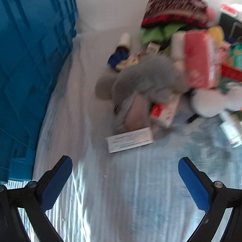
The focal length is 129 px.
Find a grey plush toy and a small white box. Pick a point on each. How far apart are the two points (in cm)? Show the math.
Grey plush toy: at (145, 79), depth ≈ 19.6 cm
Small white box: at (130, 139), depth ≈ 21.3 cm
Offset in the image plane ≈ 10.0 cm
Depth offset = 21.3 - 19.6 = 1.7 cm
Distance = √(offset in the image plane² + depth offset²) = √(10.0² + 1.7²) = 10.1 cm
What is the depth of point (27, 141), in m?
0.185
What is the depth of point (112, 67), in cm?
29.6
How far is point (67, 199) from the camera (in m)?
0.179
